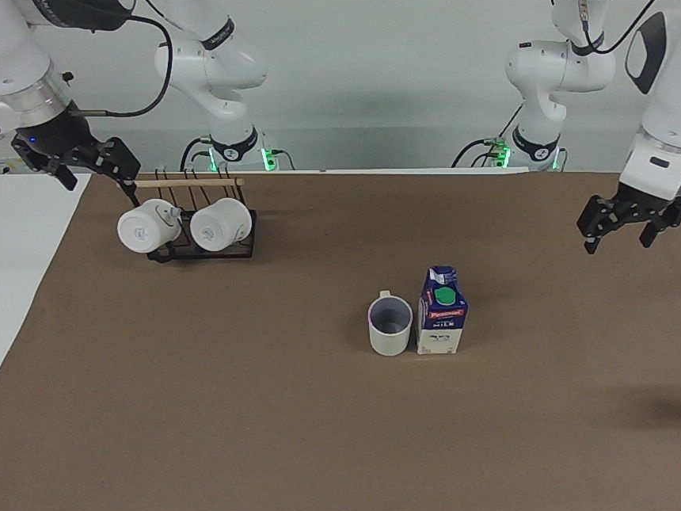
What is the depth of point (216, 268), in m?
1.070
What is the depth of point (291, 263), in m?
1.078
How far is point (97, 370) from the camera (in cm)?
92.1
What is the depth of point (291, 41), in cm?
159.7
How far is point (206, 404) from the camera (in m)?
0.887
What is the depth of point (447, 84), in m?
1.752
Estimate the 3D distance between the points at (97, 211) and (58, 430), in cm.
52.5
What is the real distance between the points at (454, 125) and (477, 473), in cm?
141.4
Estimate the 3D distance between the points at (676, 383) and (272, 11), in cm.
148.5
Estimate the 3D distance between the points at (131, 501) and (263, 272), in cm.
48.1
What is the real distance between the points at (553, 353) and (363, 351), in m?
0.376
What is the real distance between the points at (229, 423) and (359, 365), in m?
0.255
